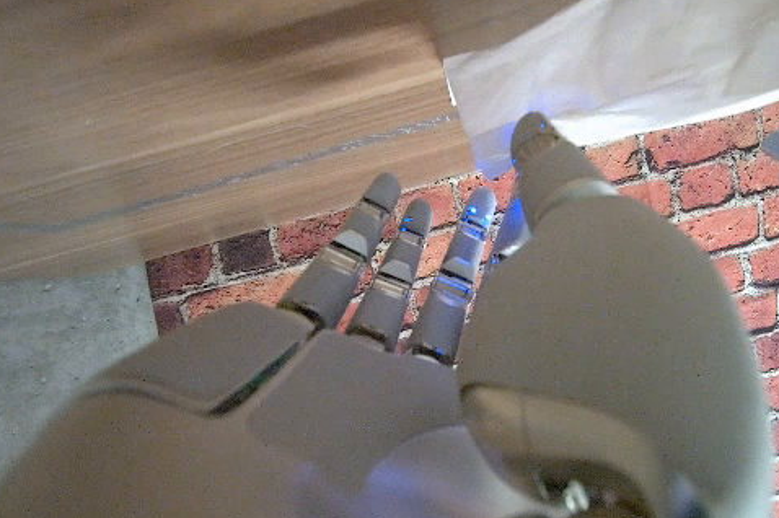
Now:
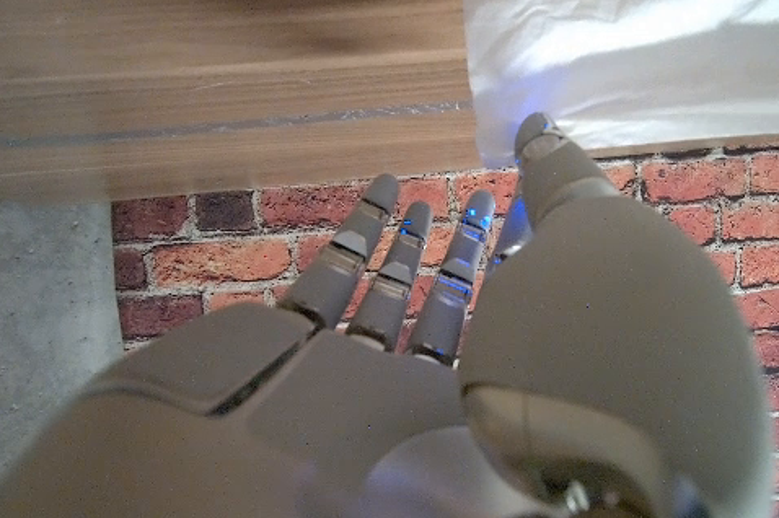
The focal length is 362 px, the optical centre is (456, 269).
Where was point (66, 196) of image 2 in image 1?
[105, 263]
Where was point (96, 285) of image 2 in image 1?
[144, 340]
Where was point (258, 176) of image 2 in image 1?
[272, 215]
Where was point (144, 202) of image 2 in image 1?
[173, 257]
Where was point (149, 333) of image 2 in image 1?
hidden
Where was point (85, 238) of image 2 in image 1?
[128, 298]
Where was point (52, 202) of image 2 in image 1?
[94, 271]
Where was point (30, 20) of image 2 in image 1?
[61, 127]
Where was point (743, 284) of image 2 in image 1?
[769, 235]
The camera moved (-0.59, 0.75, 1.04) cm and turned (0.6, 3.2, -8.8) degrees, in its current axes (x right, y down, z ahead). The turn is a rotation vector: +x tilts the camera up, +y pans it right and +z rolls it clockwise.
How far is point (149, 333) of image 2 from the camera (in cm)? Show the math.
Same point in image 1: hidden, so can't triangulate
Depth ≈ 55.1 cm
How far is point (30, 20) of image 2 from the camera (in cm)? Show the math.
Same point in image 1: (61, 127)
Lens distortion: small, but non-square pixels can throw off triangulation
Depth ≈ 15.8 cm
